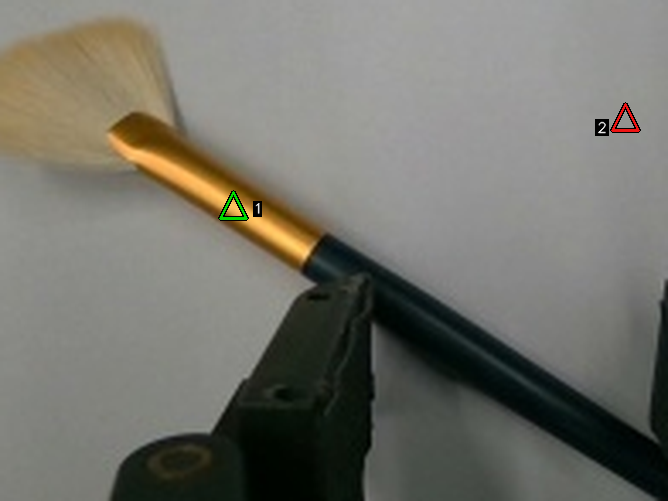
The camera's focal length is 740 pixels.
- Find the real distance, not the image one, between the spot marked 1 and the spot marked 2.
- 2.4in
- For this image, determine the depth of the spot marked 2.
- 4.3in
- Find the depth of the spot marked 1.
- 4.5in
